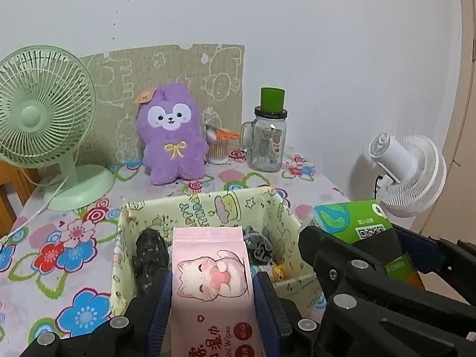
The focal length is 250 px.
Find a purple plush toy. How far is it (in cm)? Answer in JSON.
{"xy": [172, 135], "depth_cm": 48.4}
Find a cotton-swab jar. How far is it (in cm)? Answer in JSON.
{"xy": [218, 149], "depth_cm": 56.8}
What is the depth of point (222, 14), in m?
0.445
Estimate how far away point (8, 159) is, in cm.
32.9
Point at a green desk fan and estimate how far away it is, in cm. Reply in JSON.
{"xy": [39, 118], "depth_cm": 29.9}
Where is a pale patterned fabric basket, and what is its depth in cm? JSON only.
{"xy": [127, 220], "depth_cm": 28.0}
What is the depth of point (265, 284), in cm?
10.2
